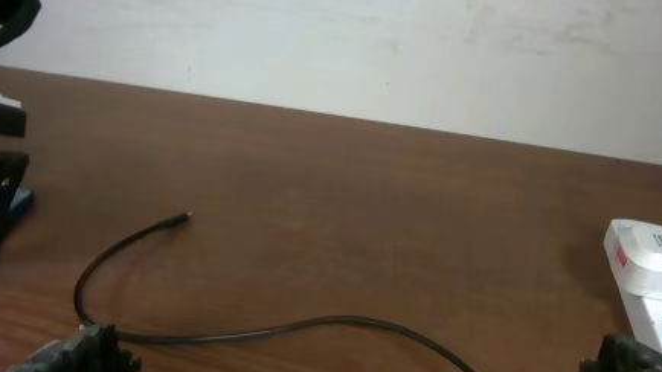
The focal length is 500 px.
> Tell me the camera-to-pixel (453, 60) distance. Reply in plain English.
Roughly 57.2cm.
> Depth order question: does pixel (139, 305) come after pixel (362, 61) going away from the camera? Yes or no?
no
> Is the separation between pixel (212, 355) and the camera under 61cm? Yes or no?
yes
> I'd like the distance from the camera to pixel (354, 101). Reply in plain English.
Looks like 62.9cm.
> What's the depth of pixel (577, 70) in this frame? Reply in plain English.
That's 54.2cm.
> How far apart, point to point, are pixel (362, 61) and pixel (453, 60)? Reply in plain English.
About 11.0cm.
